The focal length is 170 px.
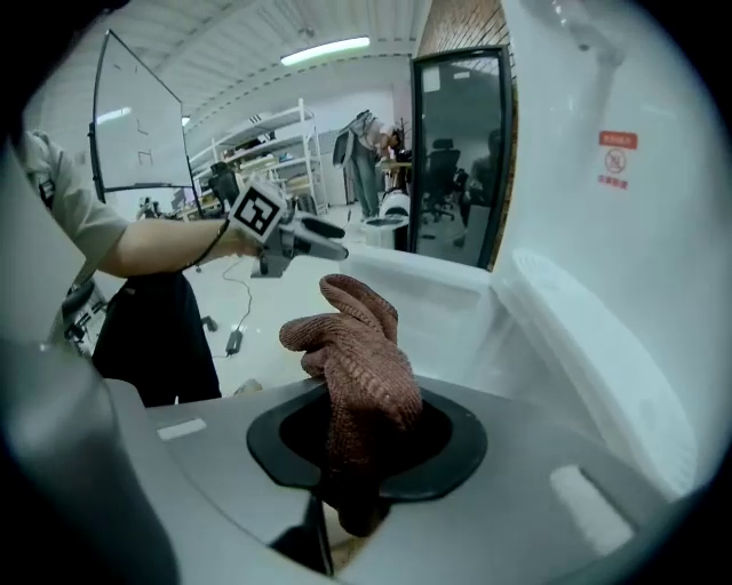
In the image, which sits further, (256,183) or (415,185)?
(415,185)

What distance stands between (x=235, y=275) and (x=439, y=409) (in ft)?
5.48

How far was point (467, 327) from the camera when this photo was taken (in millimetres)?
266

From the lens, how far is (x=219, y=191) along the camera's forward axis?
5.754ft

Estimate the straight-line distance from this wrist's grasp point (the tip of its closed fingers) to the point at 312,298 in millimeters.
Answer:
845

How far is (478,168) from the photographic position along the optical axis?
0.49 meters

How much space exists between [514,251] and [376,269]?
21.9 cm

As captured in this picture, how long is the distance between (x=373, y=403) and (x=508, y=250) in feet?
0.66

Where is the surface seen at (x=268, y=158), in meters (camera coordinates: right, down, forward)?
(-1.750, -2.246, 2.324)

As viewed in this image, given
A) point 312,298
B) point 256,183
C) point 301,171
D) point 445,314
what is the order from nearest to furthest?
1. point 256,183
2. point 445,314
3. point 312,298
4. point 301,171

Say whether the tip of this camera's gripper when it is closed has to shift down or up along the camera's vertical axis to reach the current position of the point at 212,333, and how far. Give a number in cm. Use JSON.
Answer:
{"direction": "down", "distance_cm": 18.3}

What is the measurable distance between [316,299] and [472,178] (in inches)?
35.31

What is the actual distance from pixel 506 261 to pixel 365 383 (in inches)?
7.71

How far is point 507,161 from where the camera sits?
1.277 feet

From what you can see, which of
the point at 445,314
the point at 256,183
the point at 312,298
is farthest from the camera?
the point at 312,298

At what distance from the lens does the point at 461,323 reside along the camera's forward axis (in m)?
0.27

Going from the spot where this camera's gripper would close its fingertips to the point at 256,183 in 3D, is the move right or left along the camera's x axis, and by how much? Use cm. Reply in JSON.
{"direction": "left", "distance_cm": 14.0}

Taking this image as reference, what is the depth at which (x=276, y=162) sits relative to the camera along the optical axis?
7.854ft

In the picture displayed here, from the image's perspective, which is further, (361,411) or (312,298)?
(312,298)

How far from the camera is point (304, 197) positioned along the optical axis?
264.8 cm

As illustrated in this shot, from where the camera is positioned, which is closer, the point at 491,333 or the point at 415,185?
the point at 491,333

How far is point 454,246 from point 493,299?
570 millimetres

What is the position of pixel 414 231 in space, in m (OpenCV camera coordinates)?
(0.216, -0.265, 0.780)

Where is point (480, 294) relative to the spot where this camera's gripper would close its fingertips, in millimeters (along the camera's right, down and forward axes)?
(170, -43, 119)

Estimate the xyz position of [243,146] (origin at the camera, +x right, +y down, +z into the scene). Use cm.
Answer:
(-239.8, -268.1, 228.4)

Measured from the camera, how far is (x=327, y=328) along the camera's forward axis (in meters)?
0.09

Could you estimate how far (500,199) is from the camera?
46.6cm
